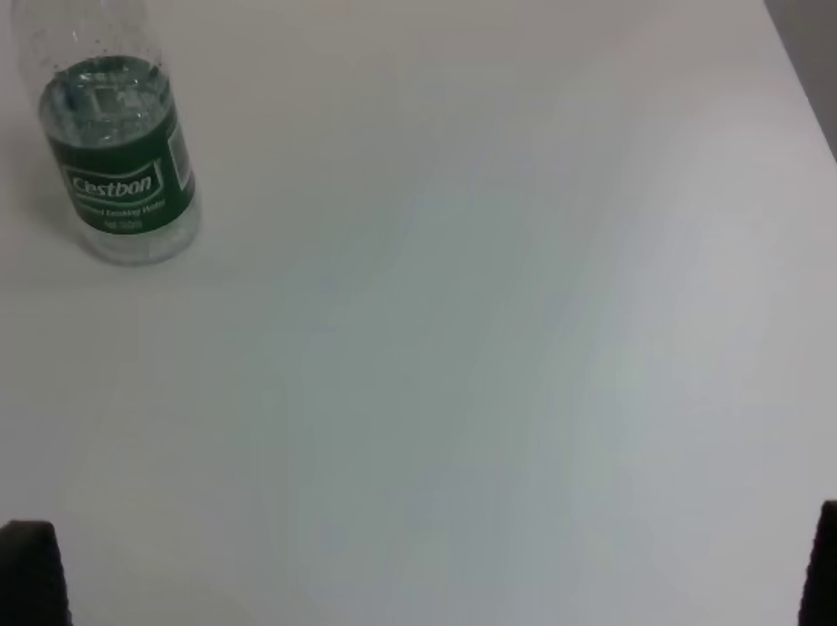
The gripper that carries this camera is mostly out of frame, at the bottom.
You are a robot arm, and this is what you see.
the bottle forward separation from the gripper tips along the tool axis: 28.2 cm
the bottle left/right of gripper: left
